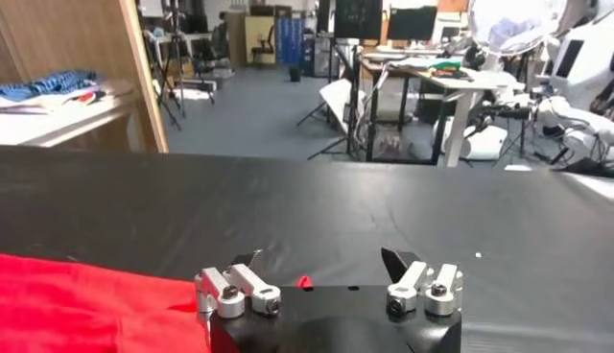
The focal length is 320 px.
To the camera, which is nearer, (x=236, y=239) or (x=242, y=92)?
(x=236, y=239)

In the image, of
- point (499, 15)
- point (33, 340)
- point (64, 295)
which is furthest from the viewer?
point (499, 15)

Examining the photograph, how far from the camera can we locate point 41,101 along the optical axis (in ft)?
2.819

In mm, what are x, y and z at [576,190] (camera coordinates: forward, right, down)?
(505, 432, 13)

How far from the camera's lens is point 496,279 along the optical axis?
13.14 inches

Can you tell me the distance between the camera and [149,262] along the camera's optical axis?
0.352 m

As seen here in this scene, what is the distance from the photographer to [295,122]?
138.14 inches

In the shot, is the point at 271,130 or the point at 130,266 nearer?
the point at 130,266

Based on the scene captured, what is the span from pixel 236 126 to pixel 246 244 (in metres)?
3.162

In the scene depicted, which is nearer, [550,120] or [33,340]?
[33,340]

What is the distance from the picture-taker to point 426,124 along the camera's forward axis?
138.22 inches

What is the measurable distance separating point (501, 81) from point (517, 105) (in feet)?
0.413

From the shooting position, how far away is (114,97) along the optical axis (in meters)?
1.049

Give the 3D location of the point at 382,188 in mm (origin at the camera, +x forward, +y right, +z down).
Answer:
(507, 118, 10)

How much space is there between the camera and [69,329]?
260 mm

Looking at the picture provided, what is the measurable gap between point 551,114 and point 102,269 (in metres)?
1.526

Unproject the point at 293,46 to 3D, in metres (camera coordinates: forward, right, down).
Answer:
(6.886, -0.347, -2.961)

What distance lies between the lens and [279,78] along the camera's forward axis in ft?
19.415

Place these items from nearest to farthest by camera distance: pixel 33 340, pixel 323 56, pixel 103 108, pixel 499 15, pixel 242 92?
pixel 33 340
pixel 103 108
pixel 499 15
pixel 242 92
pixel 323 56

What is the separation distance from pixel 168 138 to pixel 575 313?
3223 mm

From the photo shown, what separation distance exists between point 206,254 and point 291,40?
7.190m

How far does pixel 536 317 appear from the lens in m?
0.293

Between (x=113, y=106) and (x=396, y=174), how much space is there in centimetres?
95.8
